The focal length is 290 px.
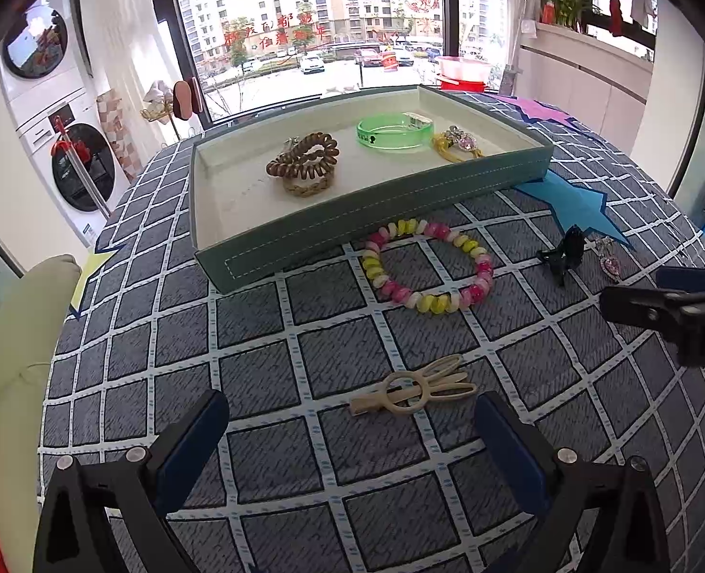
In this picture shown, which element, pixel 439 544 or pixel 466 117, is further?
pixel 466 117

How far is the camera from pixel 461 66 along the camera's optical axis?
4.420ft

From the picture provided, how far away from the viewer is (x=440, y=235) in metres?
0.169

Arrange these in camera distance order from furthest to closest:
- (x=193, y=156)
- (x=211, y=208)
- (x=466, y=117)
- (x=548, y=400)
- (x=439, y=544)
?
(x=466, y=117) → (x=193, y=156) → (x=211, y=208) → (x=548, y=400) → (x=439, y=544)

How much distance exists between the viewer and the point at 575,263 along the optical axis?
141mm

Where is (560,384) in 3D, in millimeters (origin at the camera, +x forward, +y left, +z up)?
(108, -99, -45)

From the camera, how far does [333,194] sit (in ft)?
0.678

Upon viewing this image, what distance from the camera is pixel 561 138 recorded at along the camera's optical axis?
289 mm

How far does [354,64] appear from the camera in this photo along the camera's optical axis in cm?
157.3

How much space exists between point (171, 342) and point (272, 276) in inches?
2.83

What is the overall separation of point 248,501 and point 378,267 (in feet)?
0.424

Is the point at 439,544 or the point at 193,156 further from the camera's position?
the point at 193,156

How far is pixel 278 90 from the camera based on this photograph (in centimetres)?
163.1

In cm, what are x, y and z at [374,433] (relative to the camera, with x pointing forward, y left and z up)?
(10.7, -0.9, -5.9)

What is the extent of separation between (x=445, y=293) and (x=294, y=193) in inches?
5.19

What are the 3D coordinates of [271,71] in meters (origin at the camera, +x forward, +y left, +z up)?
(1.512, 0.527, 1.436)

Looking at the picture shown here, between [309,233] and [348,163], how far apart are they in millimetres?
111

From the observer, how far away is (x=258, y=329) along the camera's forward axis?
0.471ft

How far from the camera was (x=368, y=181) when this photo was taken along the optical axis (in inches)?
8.47

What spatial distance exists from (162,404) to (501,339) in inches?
6.83

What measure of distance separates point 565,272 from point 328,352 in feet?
0.482

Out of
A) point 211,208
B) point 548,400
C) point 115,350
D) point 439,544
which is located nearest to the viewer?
point 439,544

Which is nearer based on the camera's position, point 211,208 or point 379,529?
point 379,529
